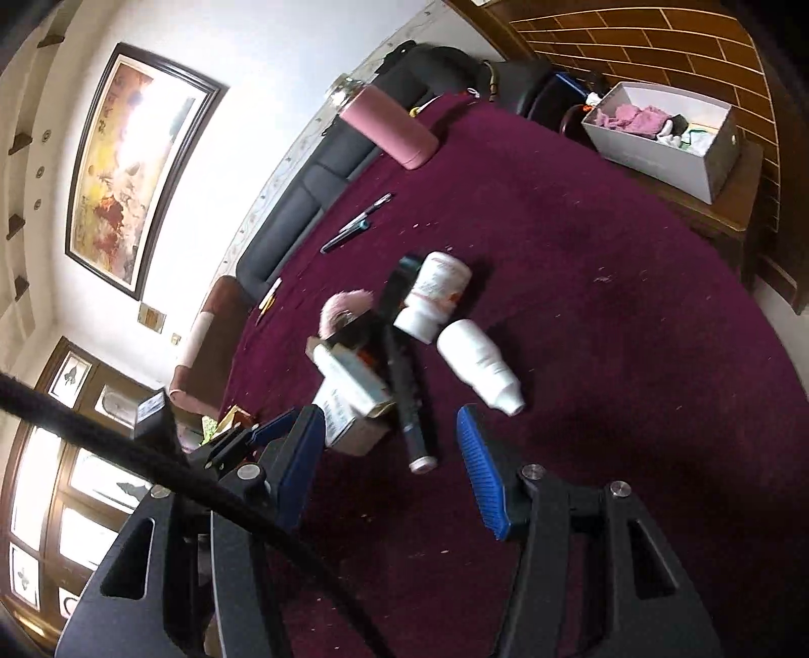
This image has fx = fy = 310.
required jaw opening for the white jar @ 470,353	2.5 centimetres
